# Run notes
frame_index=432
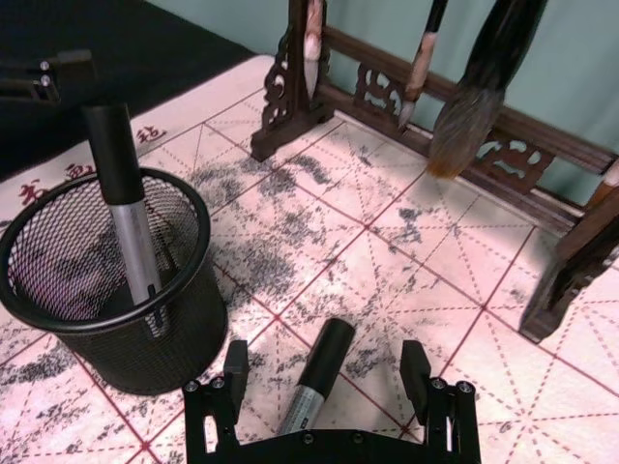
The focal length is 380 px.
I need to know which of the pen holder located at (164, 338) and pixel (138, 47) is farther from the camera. pixel (138, 47)
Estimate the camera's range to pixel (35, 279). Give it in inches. 7.0 in
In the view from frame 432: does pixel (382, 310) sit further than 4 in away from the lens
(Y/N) Y
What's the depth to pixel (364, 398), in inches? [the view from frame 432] 8.5 in
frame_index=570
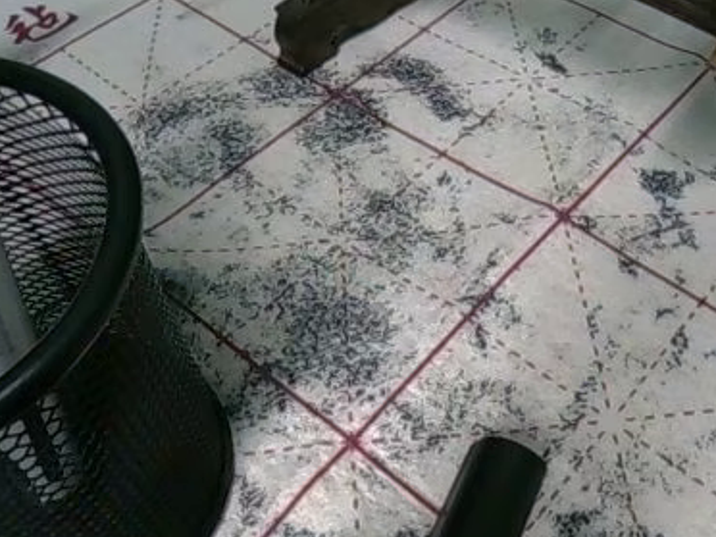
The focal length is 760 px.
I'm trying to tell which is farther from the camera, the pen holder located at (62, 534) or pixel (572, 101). pixel (572, 101)
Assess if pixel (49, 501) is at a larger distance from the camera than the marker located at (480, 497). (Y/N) N
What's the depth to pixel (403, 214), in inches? 9.6 in
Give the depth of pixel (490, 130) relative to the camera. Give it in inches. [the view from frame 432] 9.2 in
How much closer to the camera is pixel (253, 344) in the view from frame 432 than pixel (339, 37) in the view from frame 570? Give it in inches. 2.3 in
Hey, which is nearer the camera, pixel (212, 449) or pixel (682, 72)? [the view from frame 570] pixel (212, 449)
